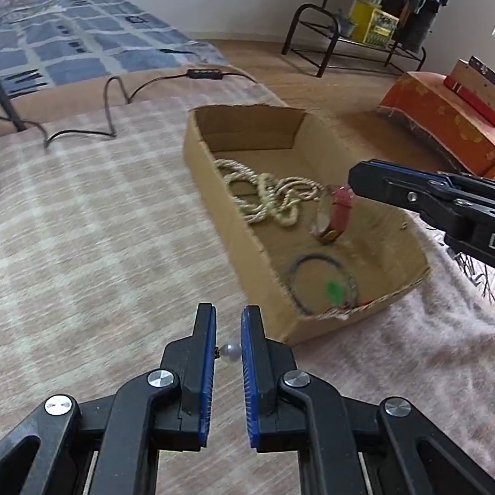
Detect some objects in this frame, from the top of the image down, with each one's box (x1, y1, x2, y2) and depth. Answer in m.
1. cardboard box: [184, 105, 429, 344]; 0.332 m
2. beige rope: [215, 159, 322, 227]; 0.357 m
3. red strap watch: [312, 185, 354, 245]; 0.301 m

